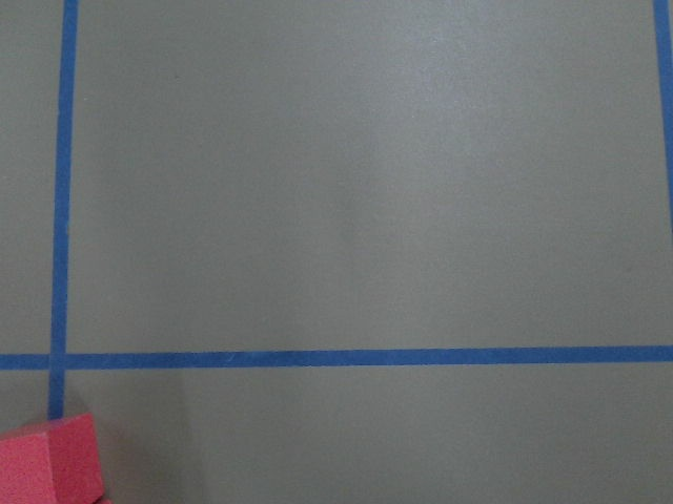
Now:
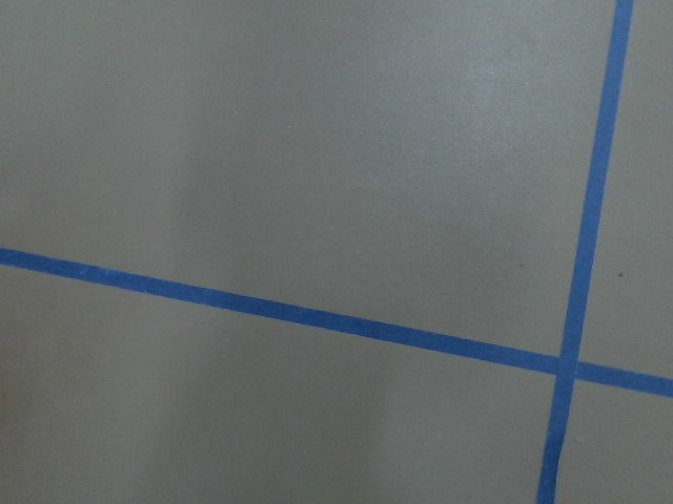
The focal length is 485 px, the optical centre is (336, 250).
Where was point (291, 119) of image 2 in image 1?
[392, 178]
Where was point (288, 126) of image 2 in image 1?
[391, 185]
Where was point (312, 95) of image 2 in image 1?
[406, 153]
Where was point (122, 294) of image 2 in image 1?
[271, 372]
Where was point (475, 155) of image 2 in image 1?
[565, 180]
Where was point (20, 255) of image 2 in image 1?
[164, 356]
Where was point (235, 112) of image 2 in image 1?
[338, 182]
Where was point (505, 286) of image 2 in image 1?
[618, 291]
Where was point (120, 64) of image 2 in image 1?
[220, 157]
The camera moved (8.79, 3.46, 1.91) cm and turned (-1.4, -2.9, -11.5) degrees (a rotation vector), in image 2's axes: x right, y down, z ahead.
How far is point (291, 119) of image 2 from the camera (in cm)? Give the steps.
Same point in image 1: (392, 178)
Lens distortion: small
Without the rotation = (392, 178) rotated by (1.4, 2.9, 11.5) degrees = (432, 181)
Parallax in x = 432 - 291 = 141 px
Pixels from centre = 432 - 336 = 96 px
Depth = (focal length · move right - pixels from centre · move ahead) / parallax = (485 · 8.79 - 96 · 1.91) / 141 = (4263.15 - 183.36) / 141 = 4079.79 / 141 = 28.9 cm
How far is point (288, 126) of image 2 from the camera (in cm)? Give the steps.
Same point in image 1: (391, 185)
Lens distortion: small
Without the rotation = (391, 185) rotated by (1.4, 2.9, 11.5) degrees = (429, 187)
Parallax in x = 429 - 288 = 141 px
Pixels from centre = 429 - 336 = 93 px
Depth = (focal length · move right - pixels from centre · move ahead) / parallax = (485 · 8.79 - 93 · 1.91) / 141 = (4263.15 - 177.63) / 141 = 4085.52 / 141 = 29.0 cm
